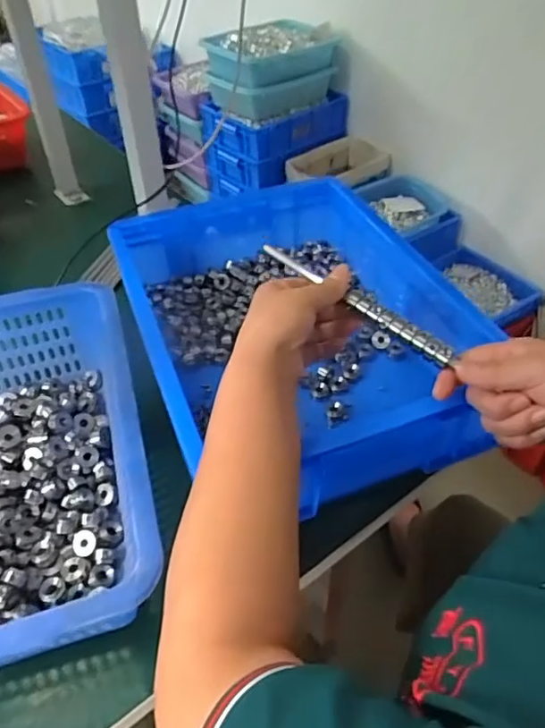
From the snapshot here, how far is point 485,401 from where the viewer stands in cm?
43.6

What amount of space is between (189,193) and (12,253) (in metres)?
1.425

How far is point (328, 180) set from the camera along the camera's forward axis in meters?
0.757

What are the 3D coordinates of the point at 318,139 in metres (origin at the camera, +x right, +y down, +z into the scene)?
(0.152, -0.738, 1.887)

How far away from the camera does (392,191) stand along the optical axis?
1.754 meters

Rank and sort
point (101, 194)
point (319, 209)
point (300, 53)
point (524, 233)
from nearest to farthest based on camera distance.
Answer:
point (319, 209), point (101, 194), point (300, 53), point (524, 233)

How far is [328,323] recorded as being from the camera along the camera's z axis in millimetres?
508

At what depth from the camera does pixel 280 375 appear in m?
0.413

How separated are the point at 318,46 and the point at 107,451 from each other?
163.2 cm

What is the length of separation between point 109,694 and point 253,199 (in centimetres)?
55.5

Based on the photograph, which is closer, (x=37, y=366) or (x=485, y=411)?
(x=485, y=411)

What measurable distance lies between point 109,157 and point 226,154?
951mm

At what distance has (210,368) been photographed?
2.101 ft

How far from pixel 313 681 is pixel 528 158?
1913 mm

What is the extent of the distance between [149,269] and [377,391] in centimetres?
32.6

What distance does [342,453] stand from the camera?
0.454 meters

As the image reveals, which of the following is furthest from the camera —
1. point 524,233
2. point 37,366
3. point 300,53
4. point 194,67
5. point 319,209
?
point 194,67

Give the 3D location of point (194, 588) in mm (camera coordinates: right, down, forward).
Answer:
(-43, 125, 318)

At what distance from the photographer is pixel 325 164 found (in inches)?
76.70

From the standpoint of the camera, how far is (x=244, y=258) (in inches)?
30.44

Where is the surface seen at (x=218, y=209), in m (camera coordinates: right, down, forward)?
(-0.069, -0.197, 0.729)

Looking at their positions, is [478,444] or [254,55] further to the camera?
[254,55]
